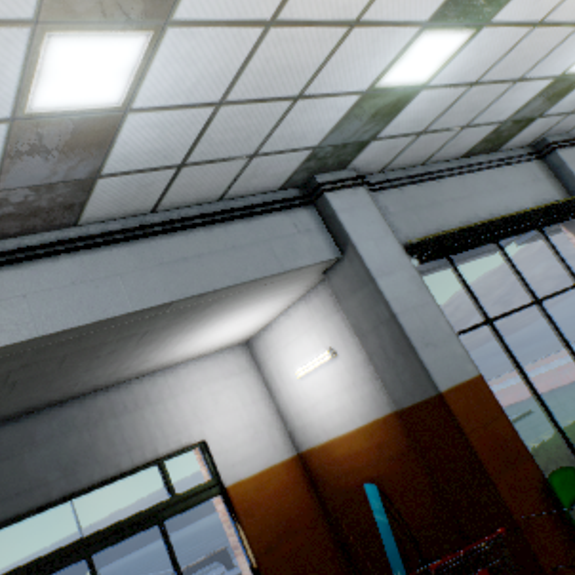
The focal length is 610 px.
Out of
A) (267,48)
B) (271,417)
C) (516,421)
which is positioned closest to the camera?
(267,48)

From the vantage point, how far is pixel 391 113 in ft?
22.6

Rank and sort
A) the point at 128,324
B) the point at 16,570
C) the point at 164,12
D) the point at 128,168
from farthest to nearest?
the point at 16,570 → the point at 128,324 → the point at 128,168 → the point at 164,12

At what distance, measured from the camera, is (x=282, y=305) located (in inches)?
336

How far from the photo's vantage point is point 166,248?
6.21 m

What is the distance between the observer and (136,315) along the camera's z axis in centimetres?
586

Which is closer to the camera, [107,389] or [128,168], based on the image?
[128,168]

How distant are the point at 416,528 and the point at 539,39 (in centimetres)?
575

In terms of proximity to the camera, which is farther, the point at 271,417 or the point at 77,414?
the point at 271,417

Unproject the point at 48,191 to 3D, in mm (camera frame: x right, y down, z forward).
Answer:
(-2060, -825, 4924)

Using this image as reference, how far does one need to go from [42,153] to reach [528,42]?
5.34 meters

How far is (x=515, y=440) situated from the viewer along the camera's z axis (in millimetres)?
7132

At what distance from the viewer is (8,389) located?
20.3 feet

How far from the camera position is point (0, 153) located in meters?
4.13

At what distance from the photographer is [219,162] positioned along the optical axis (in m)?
5.99

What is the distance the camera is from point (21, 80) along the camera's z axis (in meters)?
3.57

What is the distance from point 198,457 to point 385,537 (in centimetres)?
446

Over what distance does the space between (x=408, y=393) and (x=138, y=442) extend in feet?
11.7

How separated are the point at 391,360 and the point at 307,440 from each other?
252cm

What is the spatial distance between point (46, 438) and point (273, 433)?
3.33 metres

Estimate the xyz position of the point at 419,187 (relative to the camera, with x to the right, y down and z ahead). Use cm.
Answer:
(177, -143, 884)

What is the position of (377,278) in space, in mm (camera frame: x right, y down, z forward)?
(958, -138, 7214)

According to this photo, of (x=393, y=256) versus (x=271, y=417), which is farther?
(x=271, y=417)
